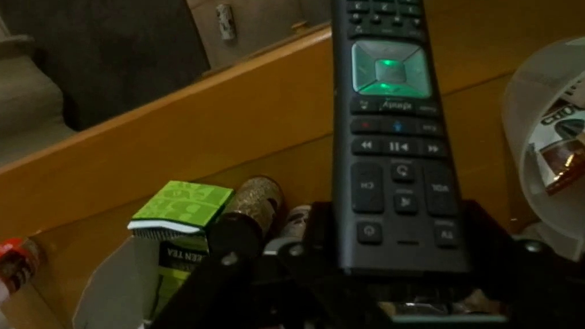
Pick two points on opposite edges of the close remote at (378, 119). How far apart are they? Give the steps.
Real span ≈ 4.2 cm
Endpoints: (334, 124), (441, 113)
Apparent span = √((441 − 334)² + (124 − 113)²) = 108 px
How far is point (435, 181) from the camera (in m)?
0.148
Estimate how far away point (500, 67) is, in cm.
35.9
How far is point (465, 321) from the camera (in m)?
0.095
